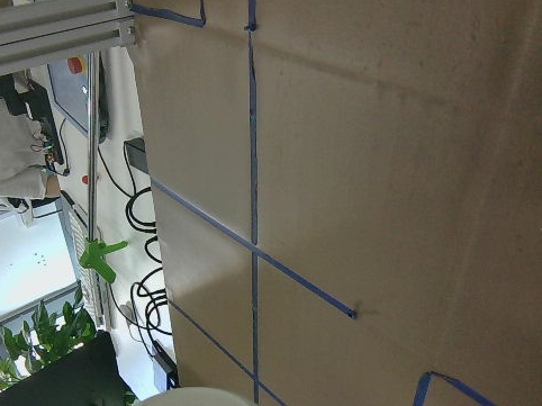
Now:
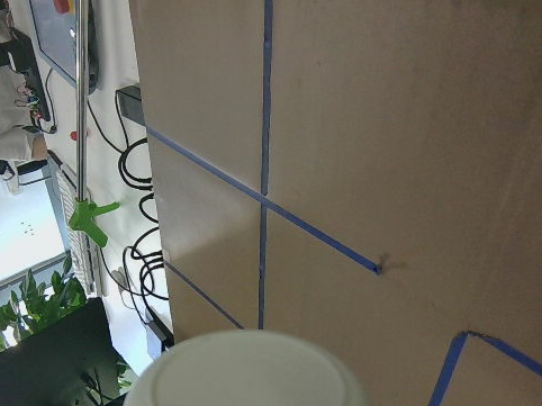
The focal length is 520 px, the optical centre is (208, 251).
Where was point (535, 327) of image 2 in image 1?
[486, 370]
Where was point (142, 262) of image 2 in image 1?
[148, 299]
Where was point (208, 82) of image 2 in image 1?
[204, 144]
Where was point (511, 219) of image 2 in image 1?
[458, 276]
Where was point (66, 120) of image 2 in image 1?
[78, 165]
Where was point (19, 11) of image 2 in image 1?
[37, 68]
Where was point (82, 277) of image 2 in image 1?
[92, 310]
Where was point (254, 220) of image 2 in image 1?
[247, 266]
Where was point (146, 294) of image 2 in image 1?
[151, 328]
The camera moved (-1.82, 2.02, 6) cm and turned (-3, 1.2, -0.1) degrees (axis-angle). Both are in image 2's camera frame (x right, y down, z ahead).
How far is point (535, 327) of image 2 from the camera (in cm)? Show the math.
Match in image 1: (486, 370)
Lens distortion: small
With the camera's turn undone = (486, 370) rotated by (3, -1.2, 0.1) degrees = (469, 341)
Disparity in x = 469 - 535 = -66 px
Pixels from centre = 469 - 208 = 261 px
Depth = (focal length * move right - pixels from centre * move ahead) / disparity = (520 * (-1.82) - 261 * 6) / (-66) = (-946.4 - 1566) / (-66) = -2512.4 / (-66) = 38.1 cm
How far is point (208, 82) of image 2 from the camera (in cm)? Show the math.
Match in image 1: (204, 144)
Lens distortion: small
With the camera's turn undone = (204, 144) rotated by (3, -1.2, 0.1) degrees = (193, 115)
Disparity in y = 115 - 82 = 33 px
Pixels from centre = 115 - 251 = -136 px
Depth = (focal length * move down - pixels from centre * move ahead) / disparity = (520 * 2.02 - (-136) * 6) / 33 = (1050.4 - (-816)) / 33 = 1866.4 / 33 = 56.6 cm
